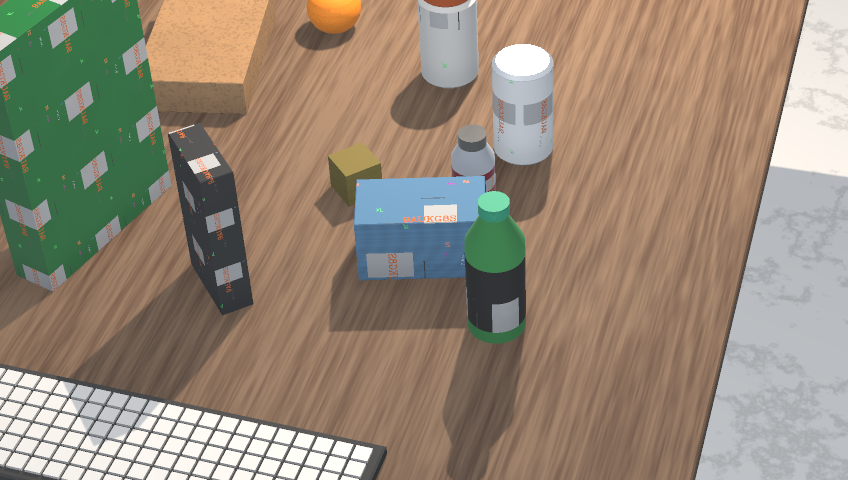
> what depth is the box at <414, 226> at
A. 1.74 metres
B. 0.81 metres
A. 1.74 metres
> How much is the distance from the can at <522, 104> to the block at <352, 170>?
A. 0.80 metres
B. 0.39 metres
C. 0.19 metres
C. 0.19 metres
> If you measured straight from the point at <360, 257> to the box at <414, 226> with a ruler, what would you get?
A. 0.07 metres
B. 0.12 metres
A. 0.07 metres
> Estimate how far from the lens the block at <352, 170> is.
A. 0.90 metres
B. 1.86 metres
C. 0.63 metres
D. 1.30 metres
B. 1.86 metres
